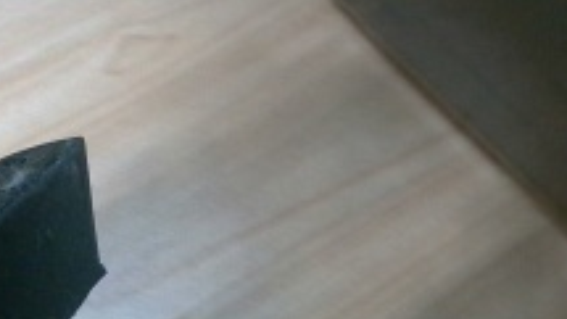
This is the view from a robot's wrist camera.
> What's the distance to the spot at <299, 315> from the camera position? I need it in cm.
12.8
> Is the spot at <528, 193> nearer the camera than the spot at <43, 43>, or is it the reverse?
spot at <528, 193>
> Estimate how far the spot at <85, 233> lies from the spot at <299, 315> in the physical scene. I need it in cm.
5.7
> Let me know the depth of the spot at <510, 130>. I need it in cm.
14.4
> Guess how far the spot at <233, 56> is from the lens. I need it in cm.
16.3
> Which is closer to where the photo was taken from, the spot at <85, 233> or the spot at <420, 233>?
spot at <85, 233>
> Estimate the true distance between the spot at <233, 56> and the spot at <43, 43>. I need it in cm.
5.4
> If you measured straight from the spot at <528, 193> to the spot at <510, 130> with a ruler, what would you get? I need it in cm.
1.7
